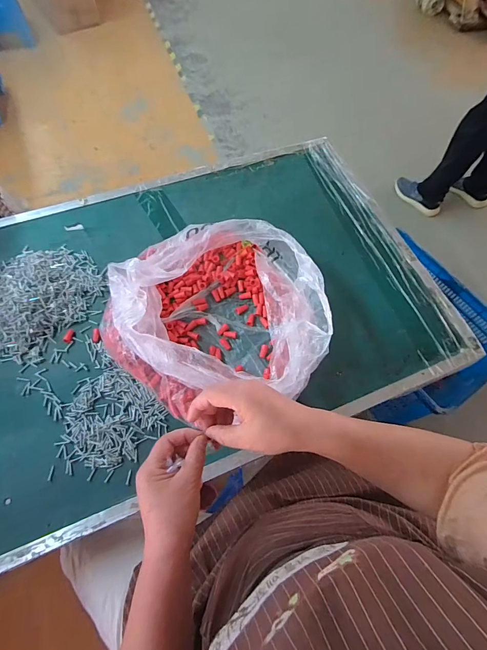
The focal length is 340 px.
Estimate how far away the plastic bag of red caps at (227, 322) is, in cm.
56.5
